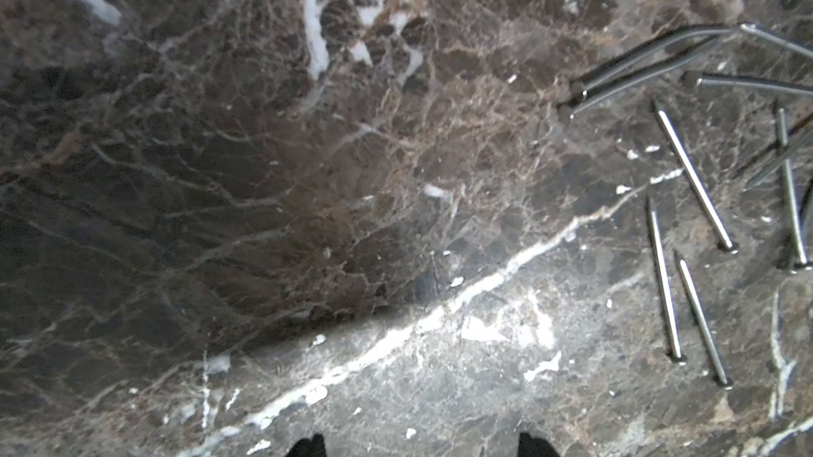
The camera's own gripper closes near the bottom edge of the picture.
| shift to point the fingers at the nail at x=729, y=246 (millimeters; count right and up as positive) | [+135, +17] |
